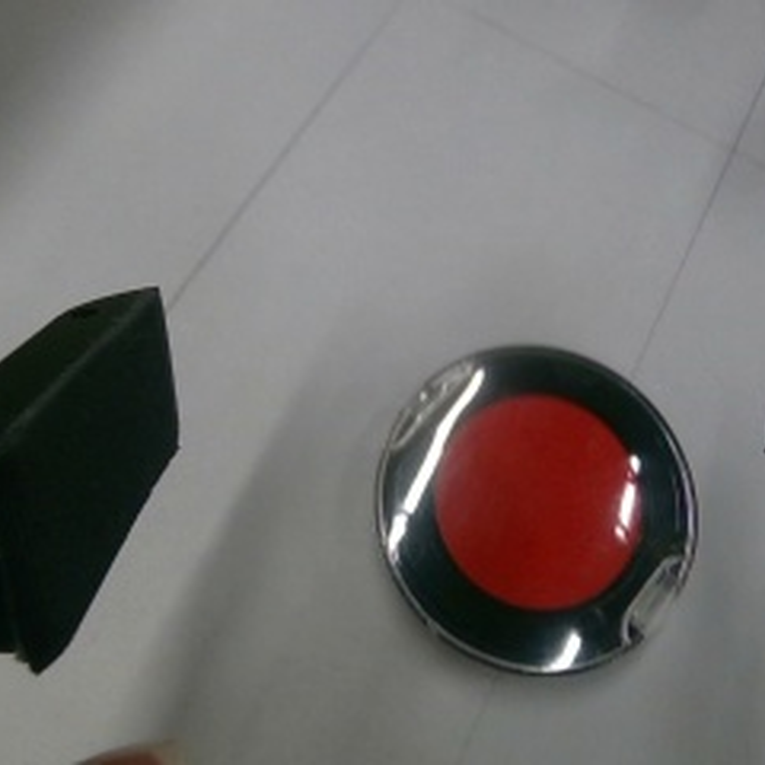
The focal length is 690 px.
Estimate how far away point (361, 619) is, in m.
0.129
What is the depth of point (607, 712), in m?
0.129
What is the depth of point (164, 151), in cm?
15.6
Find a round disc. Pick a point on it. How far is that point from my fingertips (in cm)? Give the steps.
Where the fingertips would meet: at (461, 352), depth ≈ 10.8 cm
Round disc: at (537, 508), depth ≈ 13.2 cm
Ahead = object depth - fingertip depth = 13.2 - 10.8 = 2.4 cm
Right of the fingertips ≈ 1.6 cm
Down from the fingertips ≈ 2.9 cm
Total distance = sqrt(ahead^2 + right^2 + down^2) = sqrt(2.4^2 + 1.6^2 + 2.9^2) = 4.1 cm
